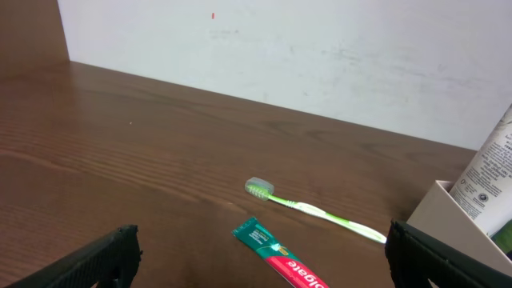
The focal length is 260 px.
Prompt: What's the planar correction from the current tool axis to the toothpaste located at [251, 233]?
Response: 0.006 m to the left; 0.145 m down.

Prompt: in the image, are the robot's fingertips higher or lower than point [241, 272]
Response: Higher.

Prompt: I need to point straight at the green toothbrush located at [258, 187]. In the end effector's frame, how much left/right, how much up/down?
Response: 0.002 m to the right; 0.137 m down.

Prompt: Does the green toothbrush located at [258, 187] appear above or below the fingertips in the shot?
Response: Above.

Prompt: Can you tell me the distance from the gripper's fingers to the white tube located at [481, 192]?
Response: Approx. 0.259 m.

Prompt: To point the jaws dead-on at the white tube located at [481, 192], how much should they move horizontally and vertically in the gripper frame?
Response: 0.212 m to the right; 0.076 m down.

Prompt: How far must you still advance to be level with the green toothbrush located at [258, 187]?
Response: Approx. 0.222 m.

